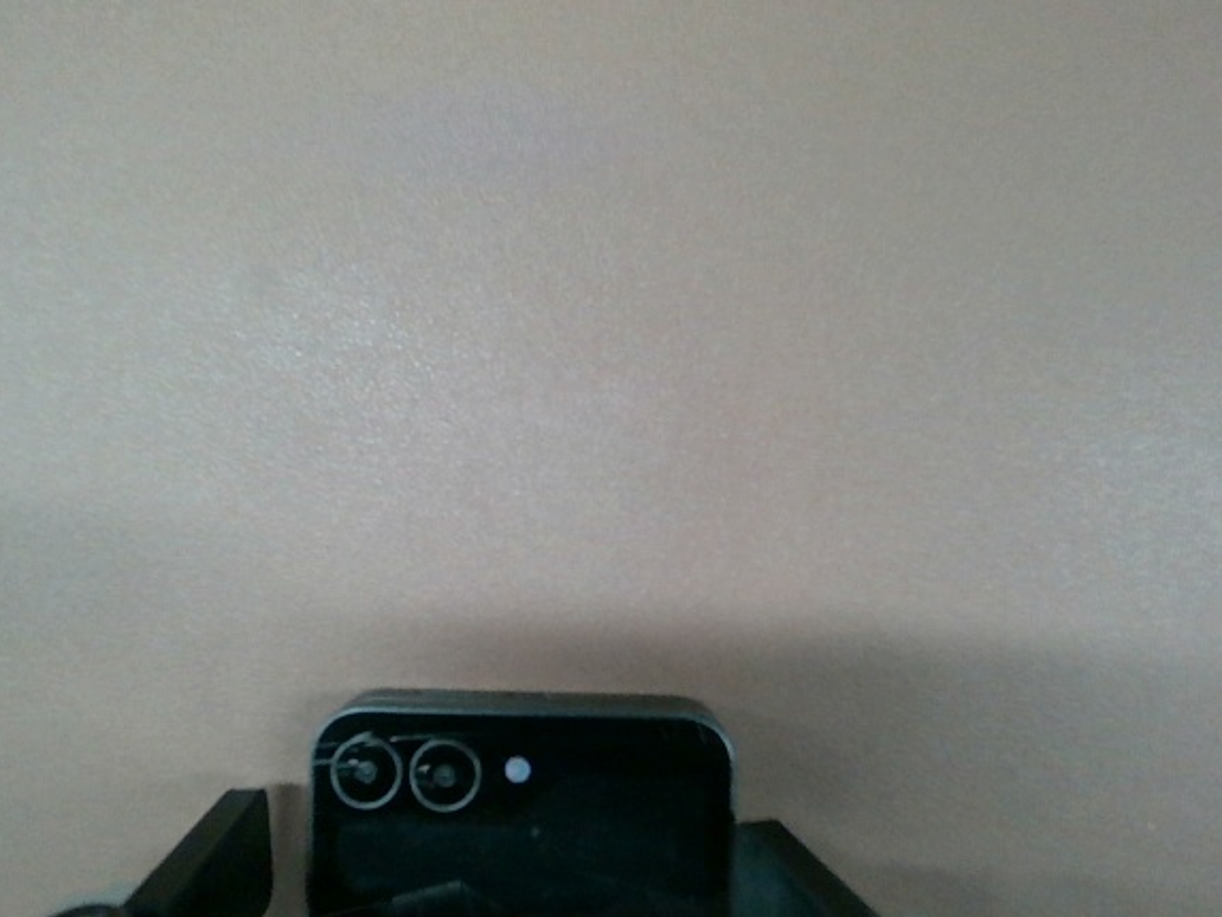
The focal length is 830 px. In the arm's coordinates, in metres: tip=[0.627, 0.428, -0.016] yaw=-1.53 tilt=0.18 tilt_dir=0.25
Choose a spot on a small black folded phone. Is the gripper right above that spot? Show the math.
Small black folded phone: pixel (525, 894)
Where the gripper would land: (518, 815)
Error right in the picture ~ 0.004 m
Error up in the picture ~ -0.005 m
Picture right, in the arm's axes = (cos(yaw), sin(yaw)) = (cos(-1.53), sin(-1.53)) = (0.041, -0.999)
Picture up, in the arm's axes = (-sin(yaw), cos(yaw)) = (0.999, 0.041)
Move = error right * picture right + error up * picture up = 0.004 * (0.041, -0.999) + (-0.005) * (0.999, 0.041) = (-0.005, -0.004) m
Target = tip + move = (0.627, 0.428) + (-0.005, -0.004) = (0.622, 0.424) m
Length of the move = sqrt((-0.005)**2 + (-0.004)**2) = 0.006 m
Lined up (within 0.02 m)? 0.006 < 0.02, so yes
